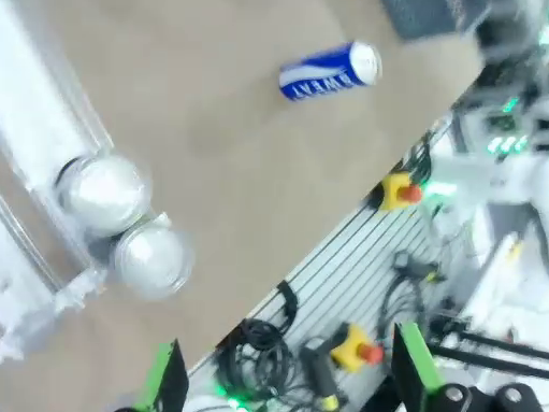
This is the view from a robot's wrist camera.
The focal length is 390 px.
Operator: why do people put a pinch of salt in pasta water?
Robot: it seasons the pasta while it cooks.
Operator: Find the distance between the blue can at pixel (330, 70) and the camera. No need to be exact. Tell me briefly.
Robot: Maybe 43 centimeters.
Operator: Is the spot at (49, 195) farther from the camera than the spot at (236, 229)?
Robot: No.
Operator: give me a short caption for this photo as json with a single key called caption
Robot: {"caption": "a drink can lying on a tan tabletop, seen from above a robot gripper"}
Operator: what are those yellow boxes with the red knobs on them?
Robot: they look like emergency stop buttons.
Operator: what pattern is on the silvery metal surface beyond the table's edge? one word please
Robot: stripes
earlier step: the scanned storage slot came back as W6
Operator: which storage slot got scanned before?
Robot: slot W6
